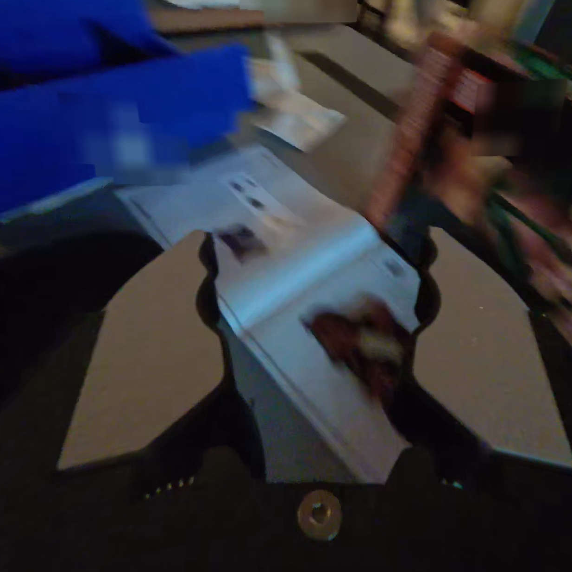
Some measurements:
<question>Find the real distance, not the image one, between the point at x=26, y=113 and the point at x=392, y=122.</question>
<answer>About 43.9 cm, straight-line.</answer>
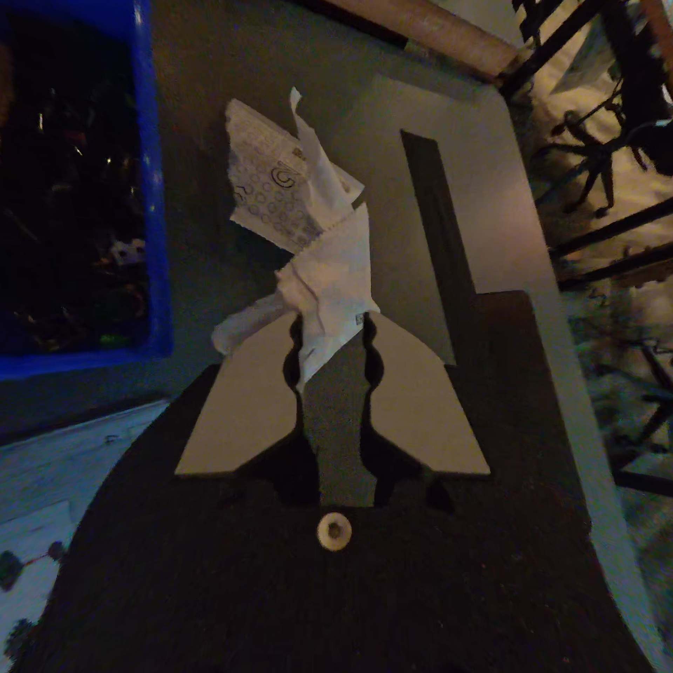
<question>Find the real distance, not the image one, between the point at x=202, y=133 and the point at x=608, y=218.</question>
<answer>About 281.1 cm, straight-line.</answer>
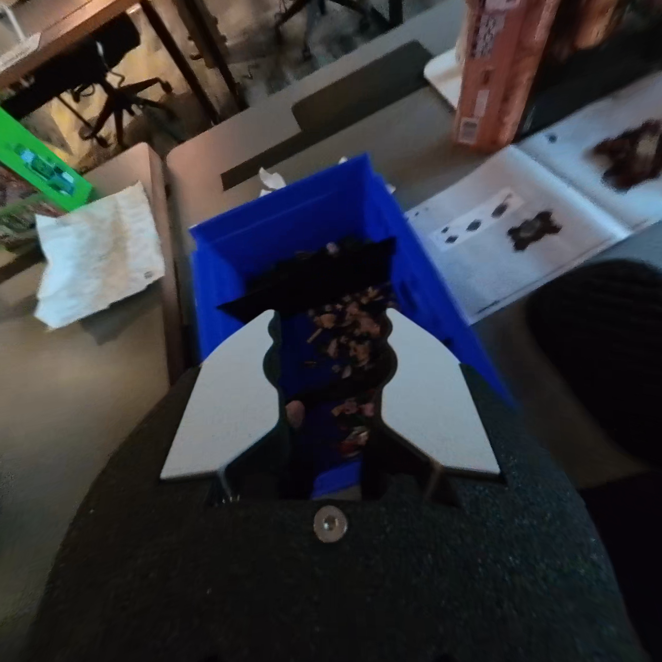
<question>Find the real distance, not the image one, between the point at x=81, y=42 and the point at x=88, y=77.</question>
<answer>About 12.4 cm, straight-line.</answer>
